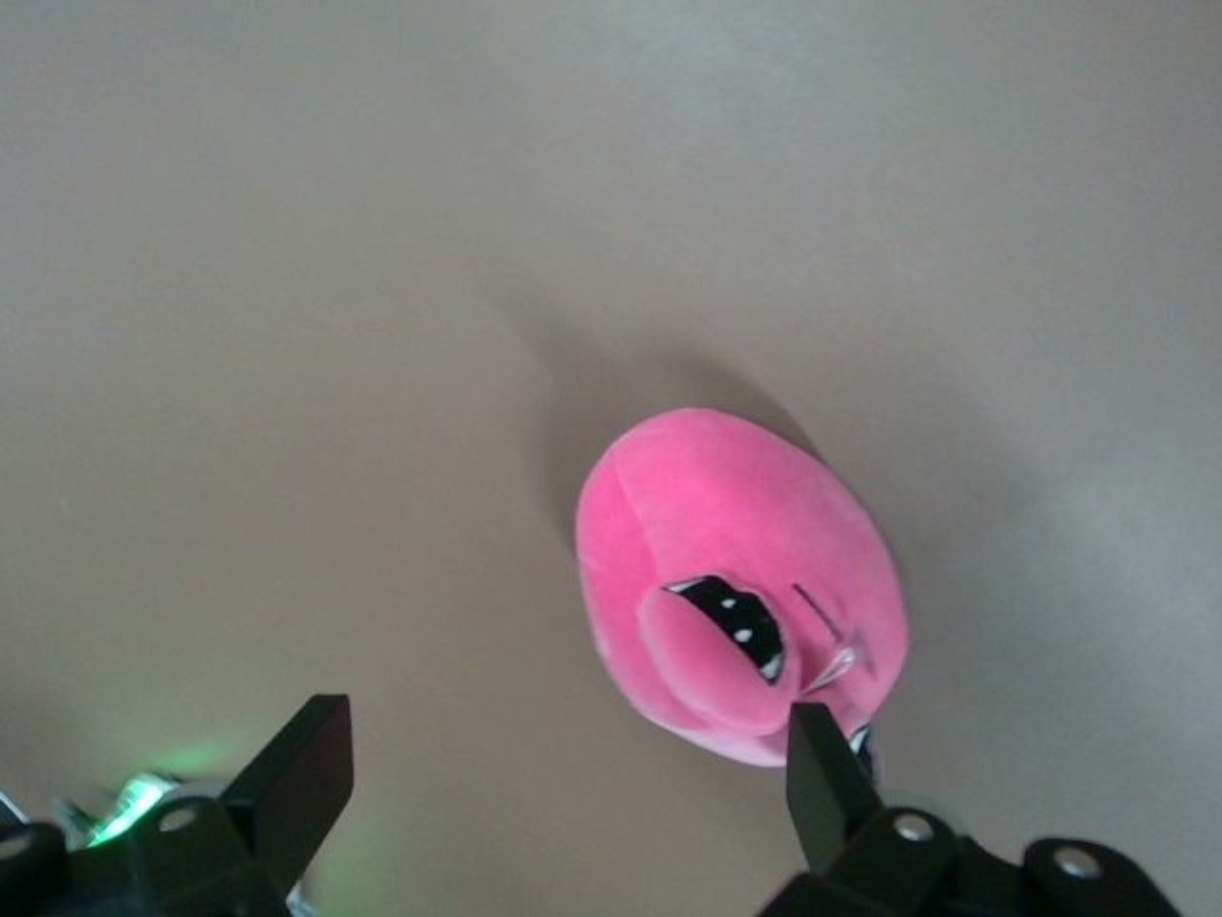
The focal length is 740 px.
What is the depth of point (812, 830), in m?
0.13
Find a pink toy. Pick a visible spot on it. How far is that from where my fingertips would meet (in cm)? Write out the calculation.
Where the fingertips would meet: pixel (570, 746), depth ≈ 16.4 cm
Pink toy: pixel (739, 583), depth ≈ 30.7 cm
Ahead = object depth - fingertip depth = 30.7 - 16.4 = 14.3 cm
Right of the fingertips ≈ 6.1 cm
Down from the fingertips ≈ -1.4 cm
Total distance = √(ahead² + right² + down²) = √(14.3² + 6.1² + (-1.4)²) = 15.6 cm
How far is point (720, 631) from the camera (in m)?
0.27
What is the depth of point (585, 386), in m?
0.43
